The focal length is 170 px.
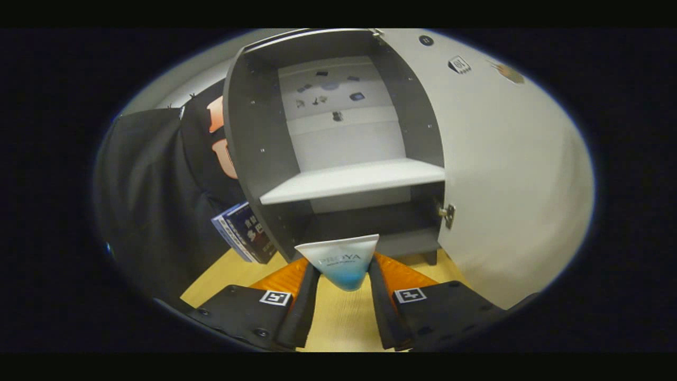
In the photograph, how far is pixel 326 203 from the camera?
2.244 ft

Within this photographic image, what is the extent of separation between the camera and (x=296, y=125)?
569 millimetres

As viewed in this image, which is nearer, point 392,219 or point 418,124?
point 418,124

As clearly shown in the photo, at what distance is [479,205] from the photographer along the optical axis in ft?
0.709

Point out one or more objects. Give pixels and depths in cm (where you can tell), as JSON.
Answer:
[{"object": "open cabinet", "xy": [254, 132], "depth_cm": 36.6}, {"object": "bench", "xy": [338, 318]}, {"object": "blue book", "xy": [244, 232]}, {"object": "white-and-blue tube", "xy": [341, 261]}]

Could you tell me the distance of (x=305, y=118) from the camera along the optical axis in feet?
1.831

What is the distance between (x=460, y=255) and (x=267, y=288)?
36.5cm

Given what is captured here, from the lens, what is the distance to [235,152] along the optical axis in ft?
0.971

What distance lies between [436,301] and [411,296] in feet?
0.050

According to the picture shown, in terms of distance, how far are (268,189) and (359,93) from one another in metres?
0.487

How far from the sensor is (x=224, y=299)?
0.061 meters

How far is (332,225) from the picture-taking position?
1.924ft

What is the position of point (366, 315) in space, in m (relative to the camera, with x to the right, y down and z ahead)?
(0.059, 0.324, 0.321)

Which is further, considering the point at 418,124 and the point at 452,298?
the point at 418,124

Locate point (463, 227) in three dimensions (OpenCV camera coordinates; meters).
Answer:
(0.238, 0.069, 0.277)

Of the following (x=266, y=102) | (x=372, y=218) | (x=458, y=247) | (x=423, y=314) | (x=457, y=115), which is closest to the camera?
(x=423, y=314)

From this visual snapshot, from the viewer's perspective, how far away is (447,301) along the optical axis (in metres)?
0.061

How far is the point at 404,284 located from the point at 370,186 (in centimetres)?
27.8
